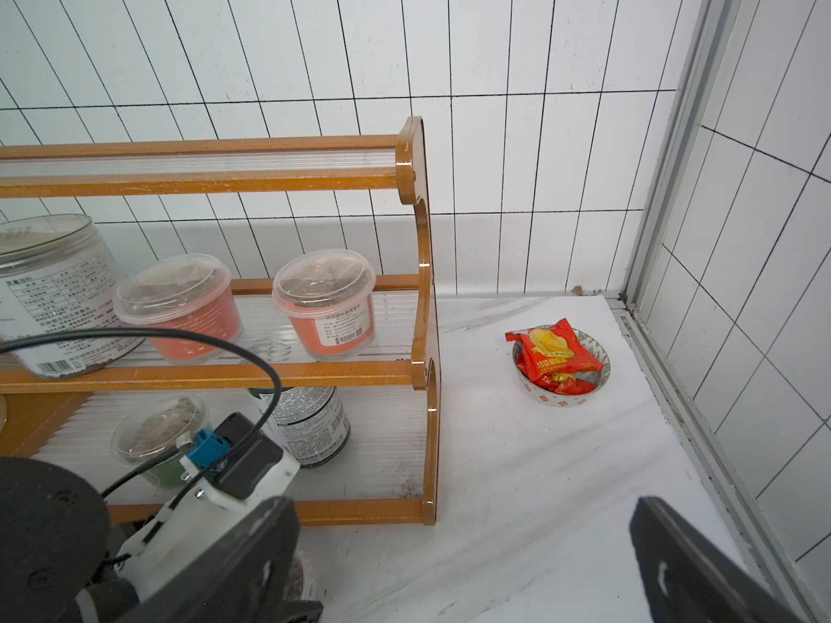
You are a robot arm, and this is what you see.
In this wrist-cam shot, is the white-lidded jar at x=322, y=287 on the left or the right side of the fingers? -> left
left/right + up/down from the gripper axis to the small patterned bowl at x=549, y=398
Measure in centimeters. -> 9.6 cm right / 17.8 cm down
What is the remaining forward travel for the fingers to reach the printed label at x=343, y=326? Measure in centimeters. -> 18.3 cm
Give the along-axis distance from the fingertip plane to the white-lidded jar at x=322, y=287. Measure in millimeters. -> 190 mm
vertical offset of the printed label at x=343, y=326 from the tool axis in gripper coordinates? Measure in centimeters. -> 4.5 cm down
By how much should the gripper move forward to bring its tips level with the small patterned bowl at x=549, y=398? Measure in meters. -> 0.266 m
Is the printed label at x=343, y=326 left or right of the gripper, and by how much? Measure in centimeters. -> 9.9 cm left
